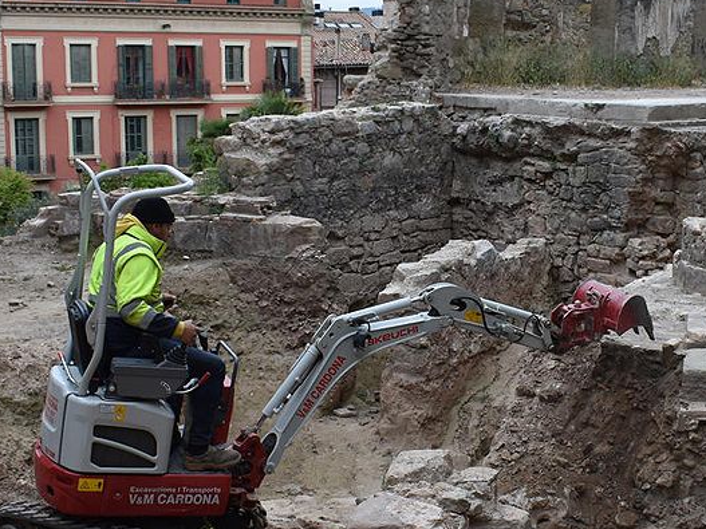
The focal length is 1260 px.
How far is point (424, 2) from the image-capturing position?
14017 mm

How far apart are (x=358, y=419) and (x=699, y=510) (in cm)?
362

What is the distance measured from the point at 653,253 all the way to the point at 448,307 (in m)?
5.57

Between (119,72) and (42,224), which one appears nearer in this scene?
(42,224)

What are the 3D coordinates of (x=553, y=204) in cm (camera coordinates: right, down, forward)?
(197, -59, 1223)

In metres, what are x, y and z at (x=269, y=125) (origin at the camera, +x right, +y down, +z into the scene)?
(-0.76, -1.29, 11.76)

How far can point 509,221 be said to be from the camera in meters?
12.7

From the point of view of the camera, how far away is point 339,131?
12070 mm

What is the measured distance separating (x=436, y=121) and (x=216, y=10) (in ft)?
84.6

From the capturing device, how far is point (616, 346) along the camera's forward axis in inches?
265

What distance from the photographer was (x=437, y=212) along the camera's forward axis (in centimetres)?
1315

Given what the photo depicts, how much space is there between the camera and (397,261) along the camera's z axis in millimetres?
12564

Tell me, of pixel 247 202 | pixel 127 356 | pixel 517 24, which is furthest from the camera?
pixel 517 24

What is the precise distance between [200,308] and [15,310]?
1427 mm

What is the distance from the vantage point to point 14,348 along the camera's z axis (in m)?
9.04

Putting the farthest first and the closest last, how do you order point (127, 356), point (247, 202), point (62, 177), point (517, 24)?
point (62, 177) > point (517, 24) > point (247, 202) > point (127, 356)

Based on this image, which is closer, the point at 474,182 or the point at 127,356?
the point at 127,356

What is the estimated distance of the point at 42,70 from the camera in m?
36.2

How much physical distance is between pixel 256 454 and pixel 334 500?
1349 millimetres

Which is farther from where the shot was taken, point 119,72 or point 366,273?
point 119,72

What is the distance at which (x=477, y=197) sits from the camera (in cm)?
1304

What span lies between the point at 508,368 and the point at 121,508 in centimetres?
337

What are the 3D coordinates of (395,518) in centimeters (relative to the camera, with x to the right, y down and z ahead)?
(19, 111, 552)
